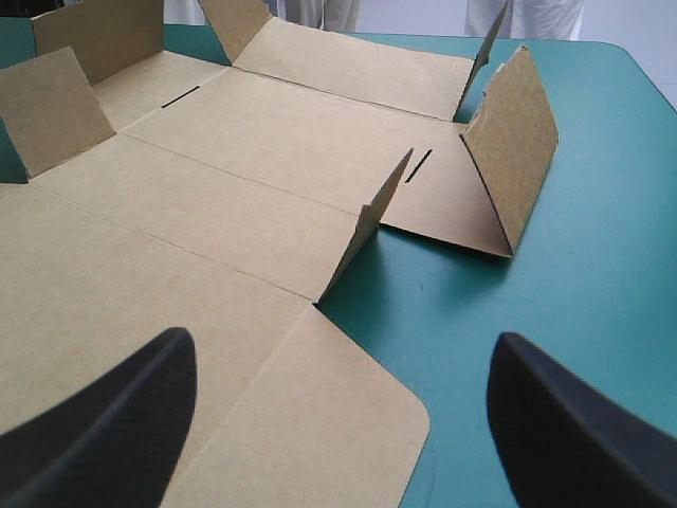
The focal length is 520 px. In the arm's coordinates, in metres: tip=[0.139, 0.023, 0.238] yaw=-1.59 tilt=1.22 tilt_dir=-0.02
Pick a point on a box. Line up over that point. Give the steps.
Box: at (266, 266)
Going straight down, the gripper lands: below the image
Offset right in the image ≈ -0.052 m
Offset up in the image ≈ 0.195 m
Image right, in the arm's axes = (cos(yaw), sin(yaw)) = (cos(-1.59), sin(-1.59)) = (-0.019, -1.000)
Image up, in the arm's axes = (-sin(yaw), cos(yaw)) = (1.000, -0.019)
Move = offset right × image right + offset up × image up = -0.052 × (-0.019, -1.000) + 0.195 × (1.000, -0.019) = (0.196, 0.048) m
Target = tip + move = (0.139, 0.023) + (0.196, 0.048) = (0.335, 0.071) m
Distance to move = √(0.196² + 0.048²) = 0.202 m
Lined up before moving (within 0.02 m)? 0.202 ≥ 0.02, so no
